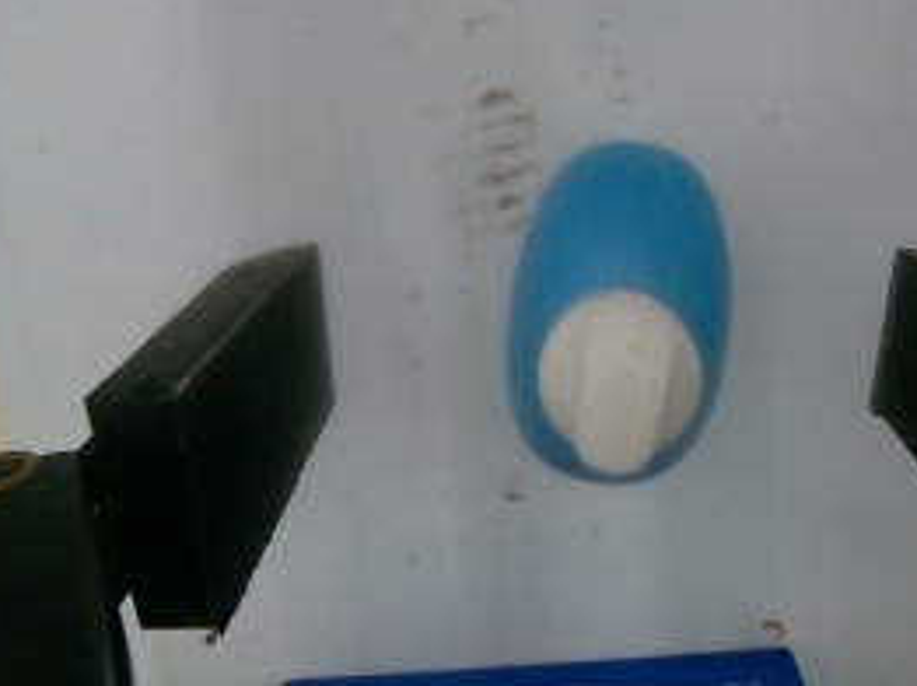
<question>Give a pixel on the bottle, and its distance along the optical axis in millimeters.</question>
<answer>617,302, 153 mm</answer>
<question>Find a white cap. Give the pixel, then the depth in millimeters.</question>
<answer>621,379, 143 mm</answer>
